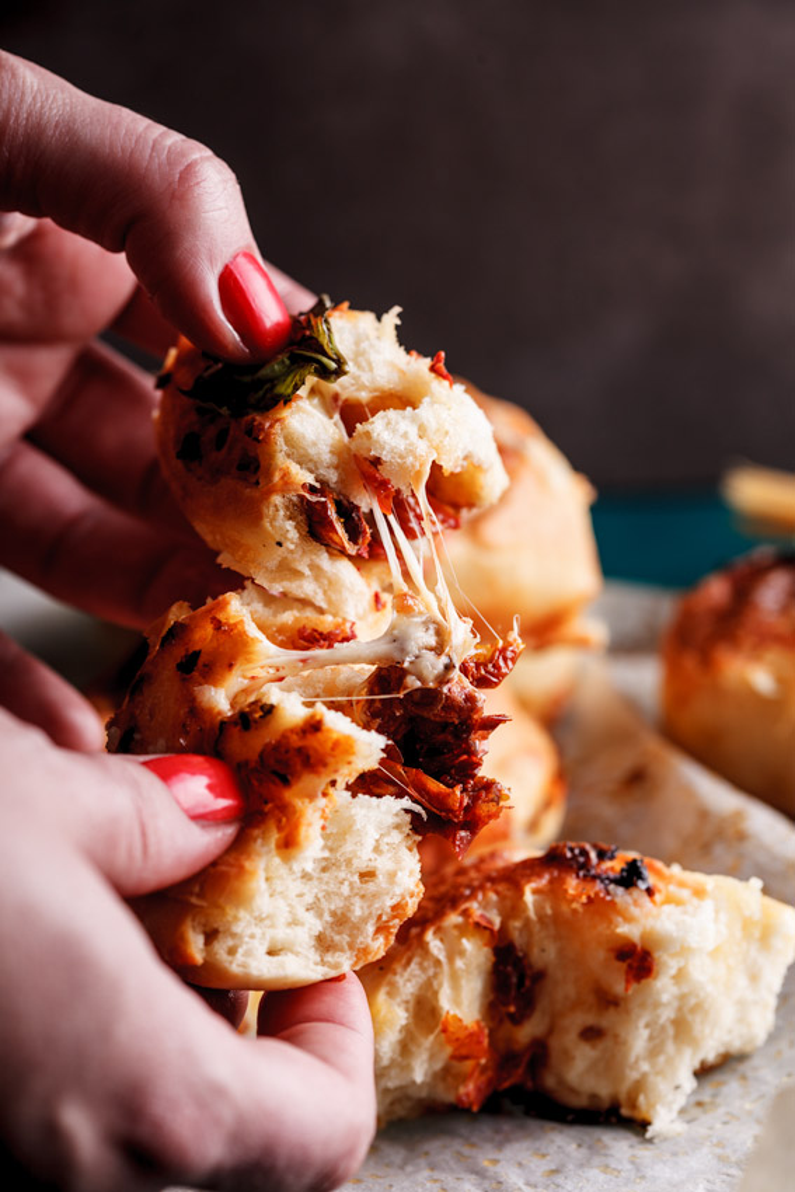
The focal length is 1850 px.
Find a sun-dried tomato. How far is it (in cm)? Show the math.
Position in the image: (335, 520)
Endpoints: (304, 484), (368, 557)
Size in pixels = √((368 - 304)² + (557 - 484)²) = 97 px
Physical size ≈ 1.3 cm
Distance from the camera = focal length × physical size / size in pixels = 1850 × 1.3 / 97 = 24.8 cm
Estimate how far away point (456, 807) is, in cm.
24.0
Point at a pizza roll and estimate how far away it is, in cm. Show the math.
Position in the image: (307, 784)
Endpoints: (293, 986), (313, 630)
Size in pixels = √((313 - 293)² + (986 - 630)²) = 357 px
Physical size ≈ 4.6 cm
Distance from the camera = focal length × physical size / size in pixels = 1850 × 4.6 / 357 = 23.8 cm
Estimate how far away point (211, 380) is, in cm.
27.0
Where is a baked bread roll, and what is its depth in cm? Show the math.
Position in the image: (323, 645)
Endpoints: (300, 982), (340, 309)
Size in pixels = √((340 - 300)² + (982 - 309)²) = 674 px
Physical size ≈ 9.0 cm
Distance from the camera = focal length × physical size / size in pixels = 1850 × 9.0 / 674 = 24.7 cm
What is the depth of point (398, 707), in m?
0.239
